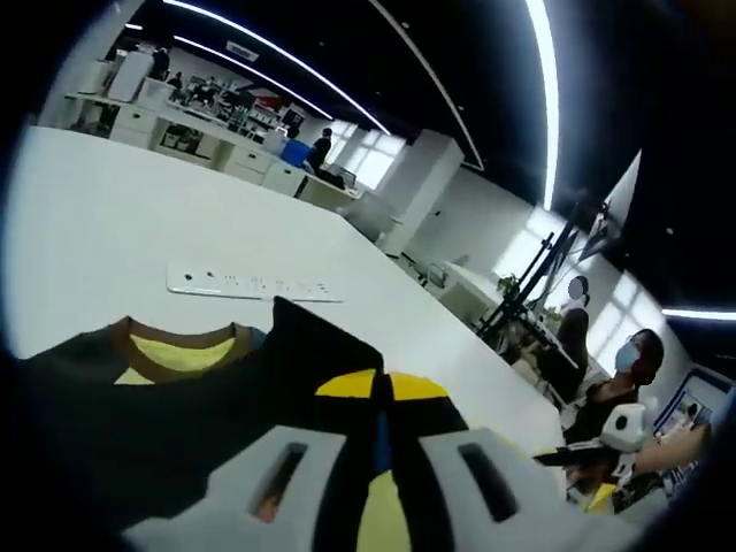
1. How far does the camera sit from the spot at (487, 212) (metres)?
The spot at (487, 212) sits about 4.58 metres away.
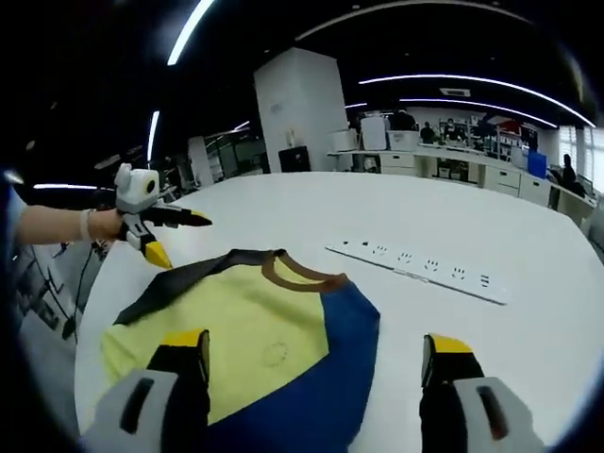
2. How far does the camera sit from the spot at (175, 156) (metres)?
The spot at (175, 156) sits about 4.06 metres away.
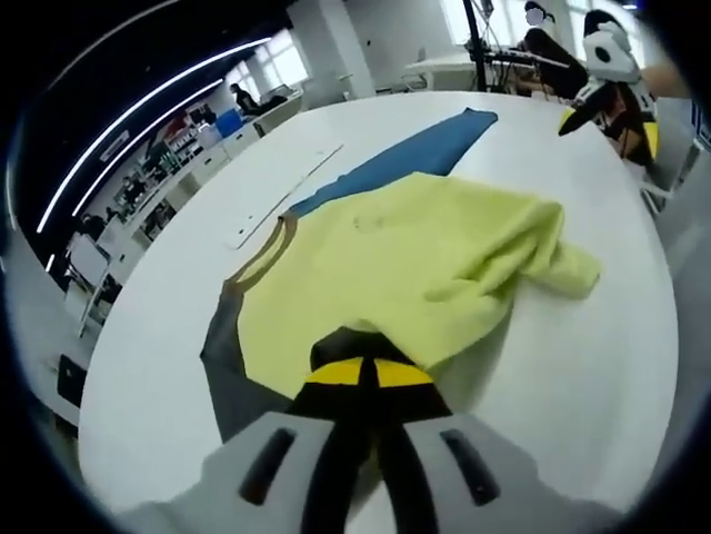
3. How far does the camera sit from the spot at (531, 248) (metres)?
The spot at (531, 248) sits about 0.14 metres away.
